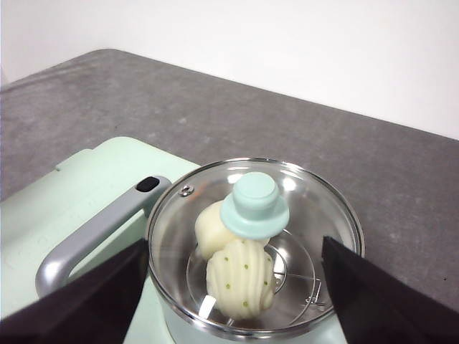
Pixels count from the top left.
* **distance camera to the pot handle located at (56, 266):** 23.7 centimeters
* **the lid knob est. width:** 4.2 centimeters
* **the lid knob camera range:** 20.7 centimeters
